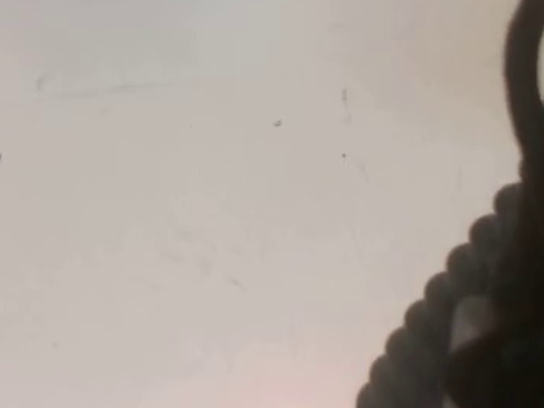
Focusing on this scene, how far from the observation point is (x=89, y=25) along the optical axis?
0.914 ft

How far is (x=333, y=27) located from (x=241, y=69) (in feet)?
0.107

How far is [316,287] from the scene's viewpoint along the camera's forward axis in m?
0.310

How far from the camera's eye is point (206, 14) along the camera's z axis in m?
0.288

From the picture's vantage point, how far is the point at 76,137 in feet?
0.927

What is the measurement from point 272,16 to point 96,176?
0.074 meters

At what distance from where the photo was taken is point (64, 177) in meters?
0.283

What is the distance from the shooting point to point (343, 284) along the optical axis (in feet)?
1.023

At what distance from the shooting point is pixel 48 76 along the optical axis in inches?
10.93

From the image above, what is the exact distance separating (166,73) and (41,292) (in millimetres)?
79

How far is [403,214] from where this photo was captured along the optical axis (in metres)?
0.314

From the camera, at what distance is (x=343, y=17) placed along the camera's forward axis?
0.982ft

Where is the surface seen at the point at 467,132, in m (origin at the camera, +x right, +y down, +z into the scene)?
(0.064, -0.024, 0.315)

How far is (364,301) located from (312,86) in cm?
7.4

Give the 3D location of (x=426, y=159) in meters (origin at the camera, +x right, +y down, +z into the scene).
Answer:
(0.050, -0.015, 0.313)

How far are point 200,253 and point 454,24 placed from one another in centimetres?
11.1

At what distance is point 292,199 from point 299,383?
0.203 feet

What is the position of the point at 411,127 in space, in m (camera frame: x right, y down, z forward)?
(0.045, -0.025, 0.310)
